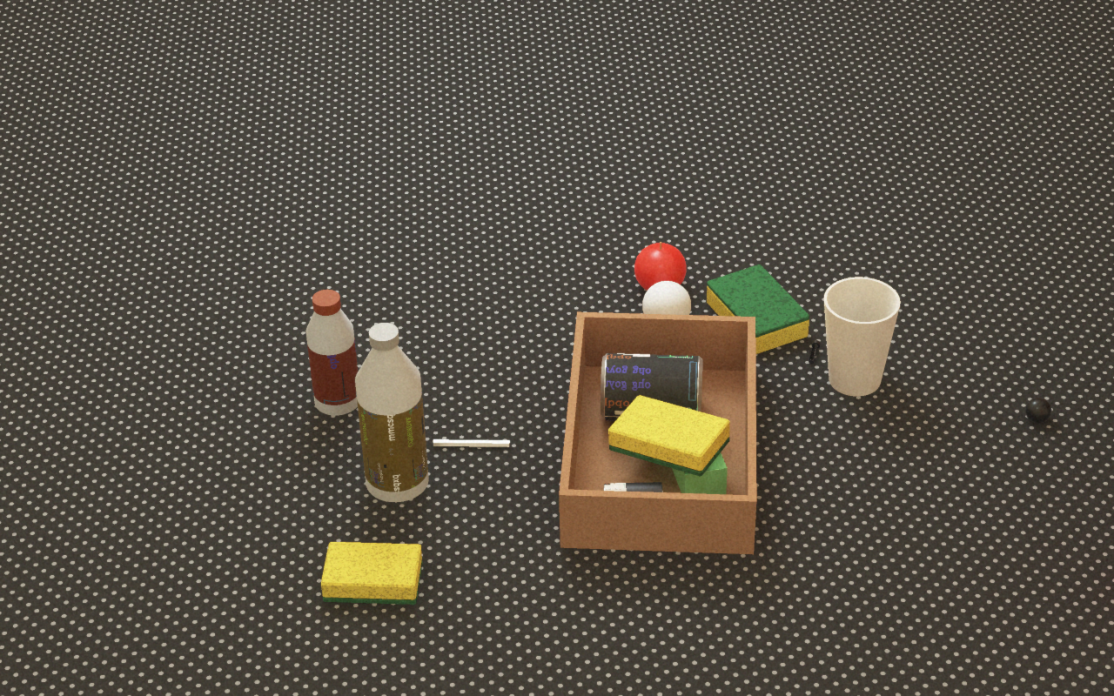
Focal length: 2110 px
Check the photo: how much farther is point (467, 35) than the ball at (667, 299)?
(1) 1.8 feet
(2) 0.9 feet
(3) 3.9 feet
1
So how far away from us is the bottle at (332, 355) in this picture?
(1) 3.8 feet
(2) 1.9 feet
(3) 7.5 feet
3
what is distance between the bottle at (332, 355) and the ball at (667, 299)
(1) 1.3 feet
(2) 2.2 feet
1
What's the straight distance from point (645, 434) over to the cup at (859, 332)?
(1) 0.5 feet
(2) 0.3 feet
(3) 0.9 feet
3
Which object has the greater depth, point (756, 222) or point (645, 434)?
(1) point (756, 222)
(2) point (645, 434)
1
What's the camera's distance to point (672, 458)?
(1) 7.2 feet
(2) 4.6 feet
1
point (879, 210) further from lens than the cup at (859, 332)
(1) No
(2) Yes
2
